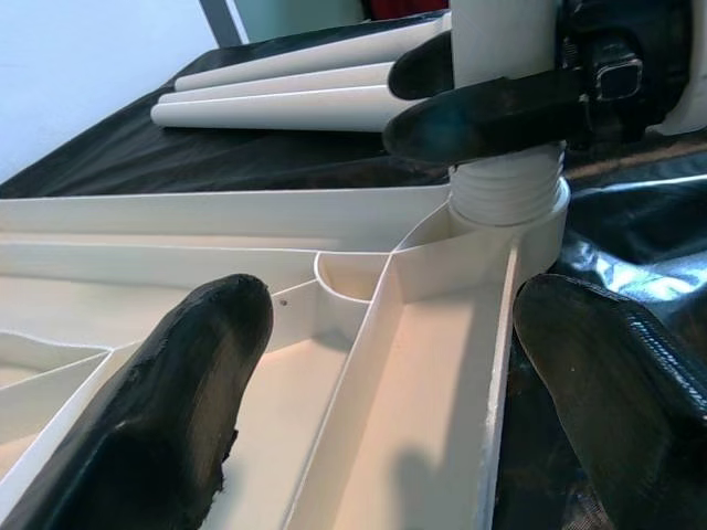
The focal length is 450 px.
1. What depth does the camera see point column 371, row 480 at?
~145 millimetres
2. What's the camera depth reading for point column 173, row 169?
~399 millimetres
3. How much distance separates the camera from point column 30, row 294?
~292 millimetres
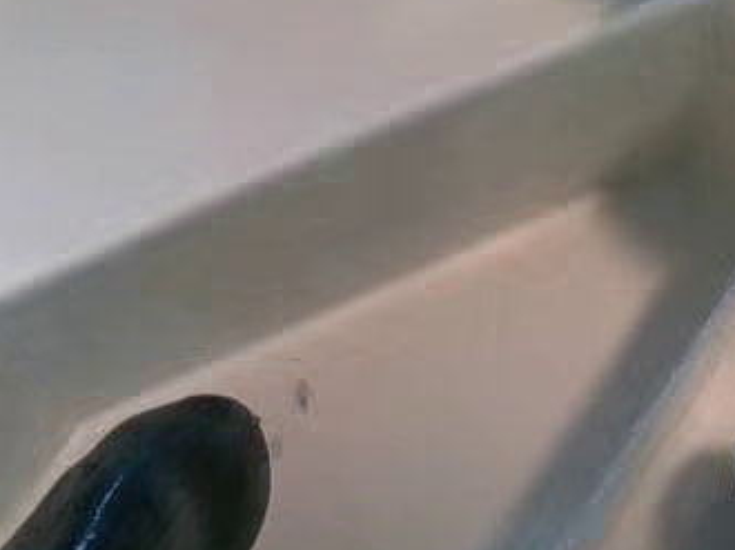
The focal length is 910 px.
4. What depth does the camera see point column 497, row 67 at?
~136 millimetres
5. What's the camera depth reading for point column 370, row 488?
~113 millimetres
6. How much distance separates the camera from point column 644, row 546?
~101 millimetres
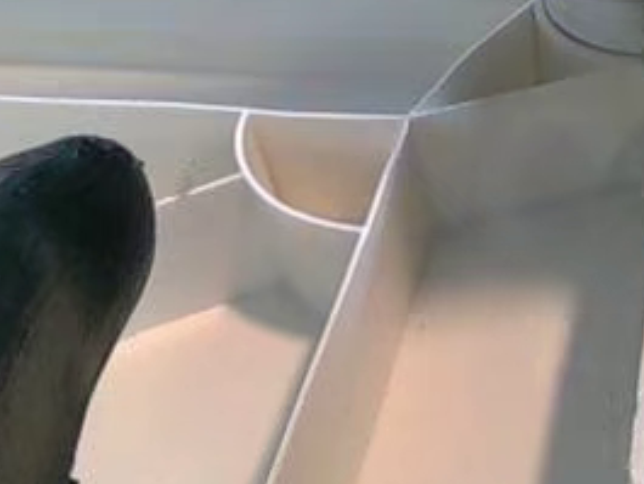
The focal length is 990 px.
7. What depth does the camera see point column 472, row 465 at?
~167 millimetres
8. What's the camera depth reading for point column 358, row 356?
~174 millimetres
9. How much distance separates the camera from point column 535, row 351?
~178 millimetres
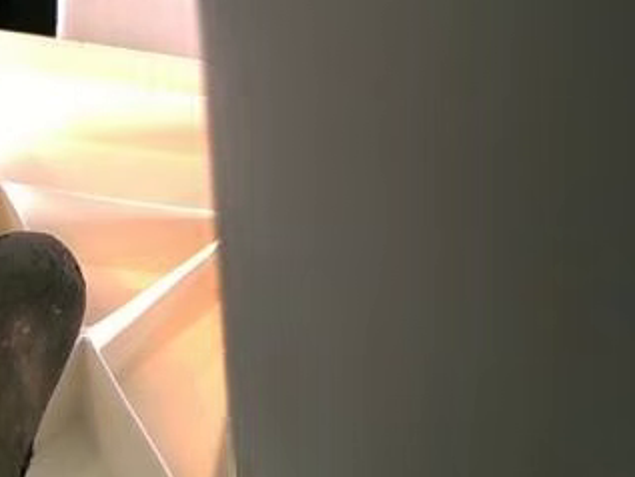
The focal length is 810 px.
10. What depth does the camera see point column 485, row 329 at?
~57 millimetres
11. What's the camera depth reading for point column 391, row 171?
~57 millimetres
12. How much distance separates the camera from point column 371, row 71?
~60 millimetres
